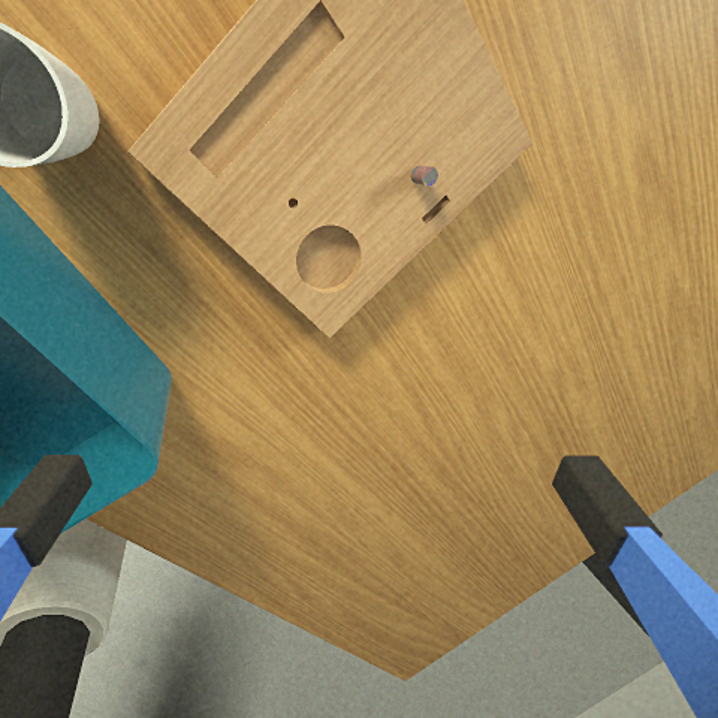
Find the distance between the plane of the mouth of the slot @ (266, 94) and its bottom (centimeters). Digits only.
0.4
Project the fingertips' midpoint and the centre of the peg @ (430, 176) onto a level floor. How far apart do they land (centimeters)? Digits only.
11.4
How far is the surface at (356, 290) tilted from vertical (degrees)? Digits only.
89
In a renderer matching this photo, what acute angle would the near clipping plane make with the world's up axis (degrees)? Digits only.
57
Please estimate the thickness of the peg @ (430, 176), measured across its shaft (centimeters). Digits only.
1.0
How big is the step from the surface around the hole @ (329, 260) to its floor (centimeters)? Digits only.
0.9
